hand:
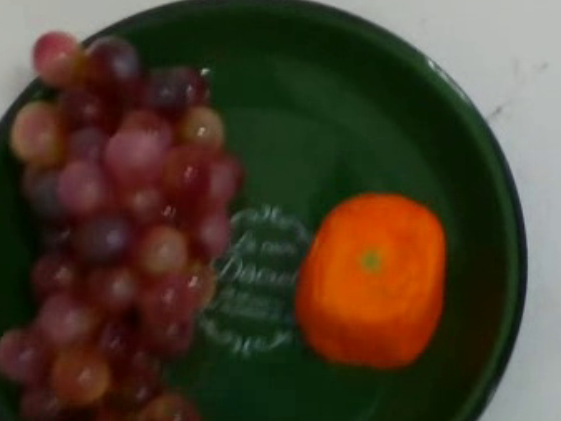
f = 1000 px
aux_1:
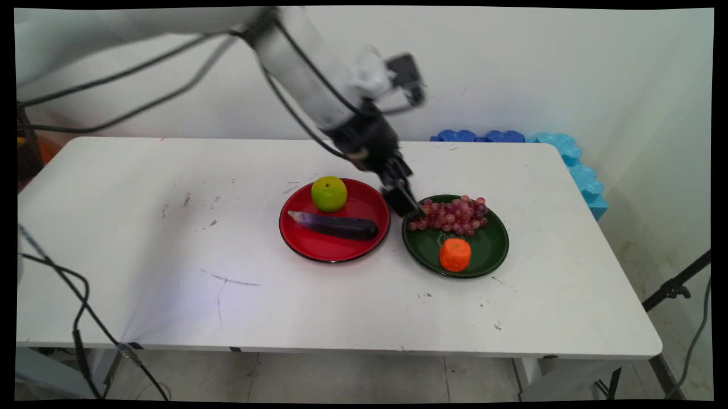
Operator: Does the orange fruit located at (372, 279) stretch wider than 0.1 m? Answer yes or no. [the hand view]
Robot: no
